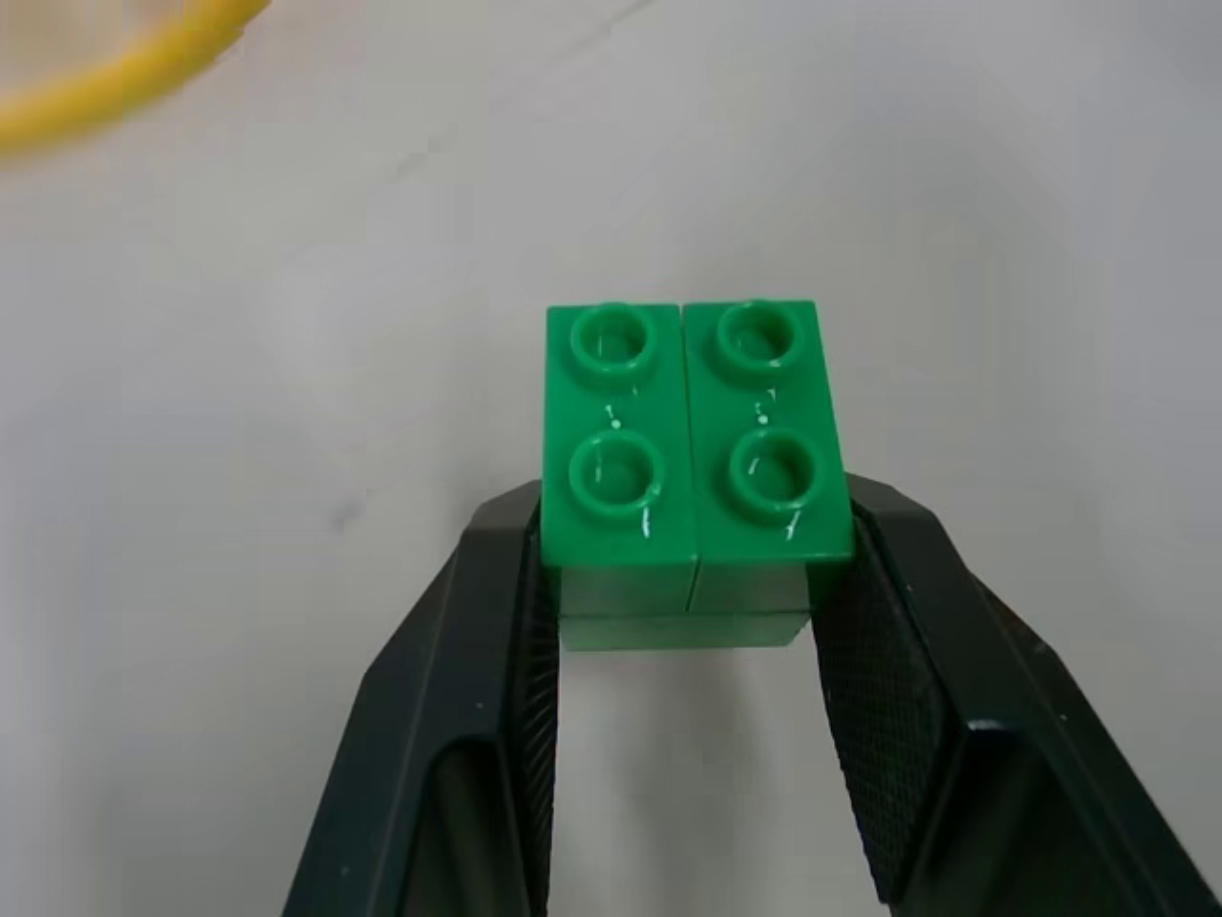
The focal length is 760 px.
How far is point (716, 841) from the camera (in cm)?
10.5
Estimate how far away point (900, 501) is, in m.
0.080
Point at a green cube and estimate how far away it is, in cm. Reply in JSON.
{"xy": [774, 524], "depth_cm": 7.7}
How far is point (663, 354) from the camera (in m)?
0.088
